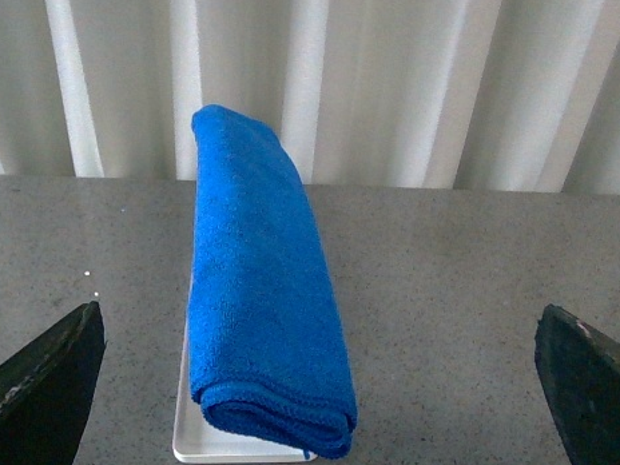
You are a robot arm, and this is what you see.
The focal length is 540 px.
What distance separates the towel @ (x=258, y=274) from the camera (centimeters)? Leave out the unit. 33.6
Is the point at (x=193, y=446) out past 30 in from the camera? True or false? false
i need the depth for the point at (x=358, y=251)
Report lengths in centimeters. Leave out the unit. 61.7
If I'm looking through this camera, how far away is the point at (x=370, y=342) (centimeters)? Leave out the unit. 49.2
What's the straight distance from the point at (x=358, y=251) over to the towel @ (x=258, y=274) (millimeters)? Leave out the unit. 294
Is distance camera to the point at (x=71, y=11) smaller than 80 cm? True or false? true
